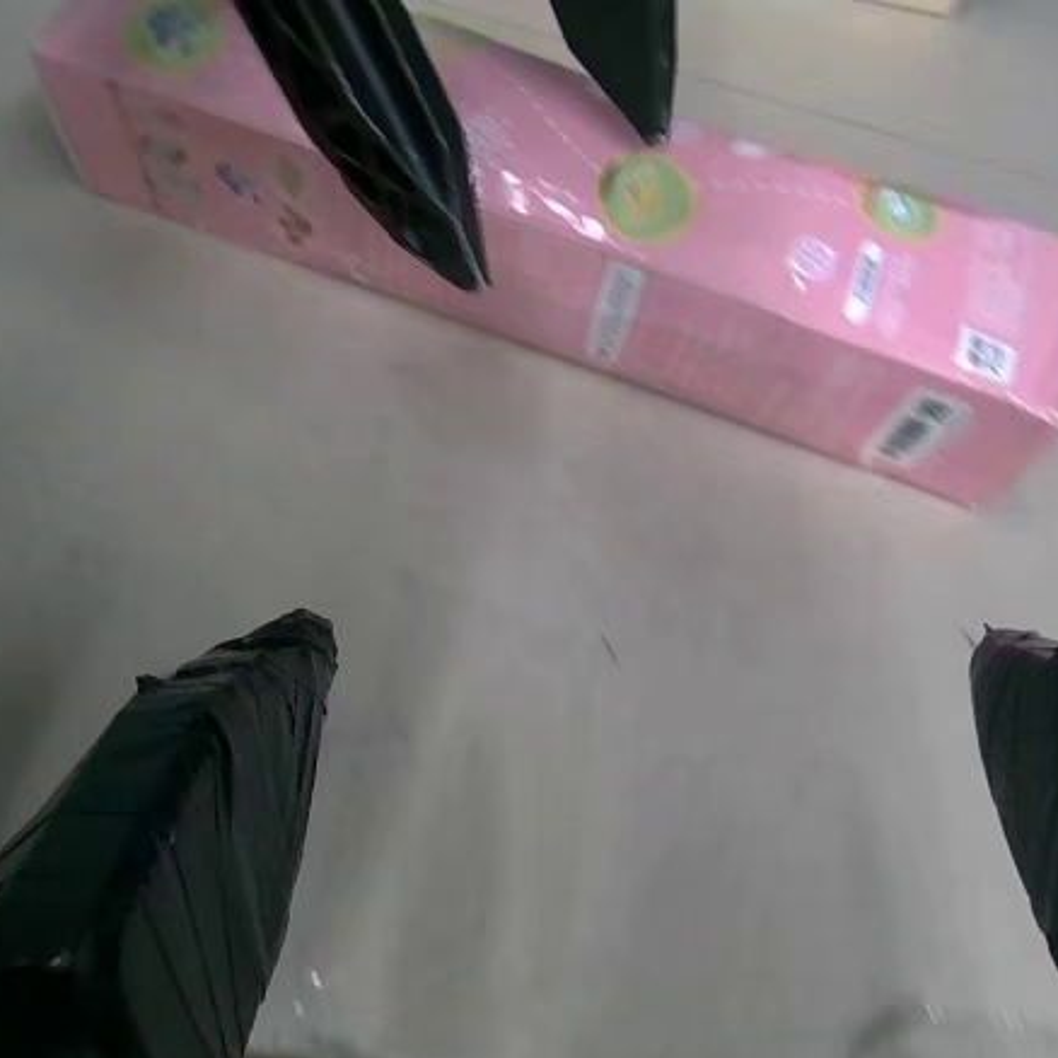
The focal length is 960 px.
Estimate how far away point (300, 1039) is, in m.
0.147
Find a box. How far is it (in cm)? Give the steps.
Pixel: (757, 315)
Opposite edges: (519, 341), (605, 100)
Size in pixels = √((605 - 519)² + (341 - 100)²) = 256 px
True size ≈ 5.6 cm
Depth = focal length · true size / size in pixels = 960 · 5.6 / 256 = 21.0 cm
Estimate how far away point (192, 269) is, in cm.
22.4
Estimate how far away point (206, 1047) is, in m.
0.067
